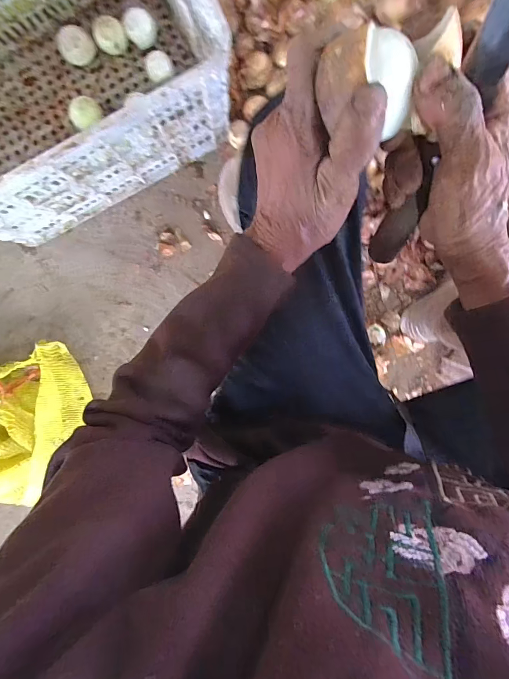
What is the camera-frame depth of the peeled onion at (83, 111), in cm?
69.7
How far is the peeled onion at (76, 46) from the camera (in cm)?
68.5
